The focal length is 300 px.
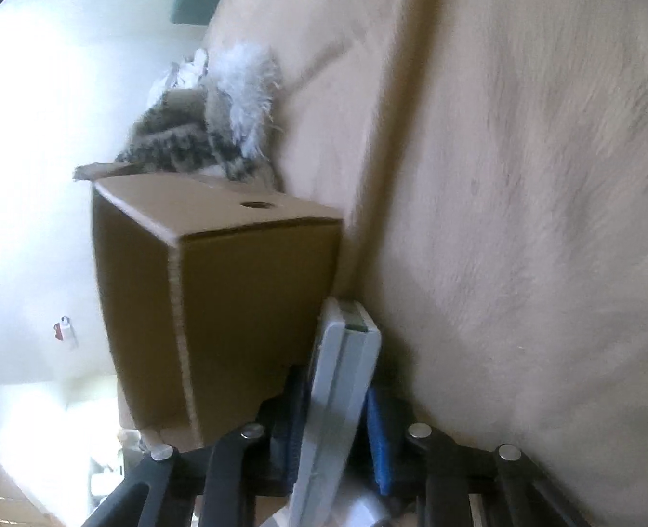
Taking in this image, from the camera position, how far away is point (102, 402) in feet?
6.85

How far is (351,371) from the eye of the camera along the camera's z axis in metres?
0.09

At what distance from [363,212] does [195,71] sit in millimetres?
1242

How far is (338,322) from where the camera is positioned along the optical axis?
0.310 feet

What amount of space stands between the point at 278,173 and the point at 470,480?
0.21 metres

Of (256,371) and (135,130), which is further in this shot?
(135,130)

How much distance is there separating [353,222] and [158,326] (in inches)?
10.01

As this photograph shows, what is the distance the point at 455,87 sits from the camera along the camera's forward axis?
0.261 ft

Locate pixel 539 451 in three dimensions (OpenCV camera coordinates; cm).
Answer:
(6.1, 5.1, 5.4)

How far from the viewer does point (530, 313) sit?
0.209ft

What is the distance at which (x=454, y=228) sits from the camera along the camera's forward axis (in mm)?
86

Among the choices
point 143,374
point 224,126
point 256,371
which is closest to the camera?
point 256,371

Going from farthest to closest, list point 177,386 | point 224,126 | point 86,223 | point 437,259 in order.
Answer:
1. point 86,223
2. point 177,386
3. point 224,126
4. point 437,259

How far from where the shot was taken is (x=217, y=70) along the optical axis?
24.5 cm

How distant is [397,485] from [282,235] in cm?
8.9

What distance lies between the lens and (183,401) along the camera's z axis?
324mm

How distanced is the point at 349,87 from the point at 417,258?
0.308 ft

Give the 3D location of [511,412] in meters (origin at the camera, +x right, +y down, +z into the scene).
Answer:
(0.055, 0.042, 0.065)

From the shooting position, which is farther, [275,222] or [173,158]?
[173,158]

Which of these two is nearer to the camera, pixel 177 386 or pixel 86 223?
pixel 177 386

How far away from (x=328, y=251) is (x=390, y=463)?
0.09 metres

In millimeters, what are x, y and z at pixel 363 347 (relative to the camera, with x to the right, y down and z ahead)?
(13, 27, 93)

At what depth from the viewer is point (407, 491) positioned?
0.187ft
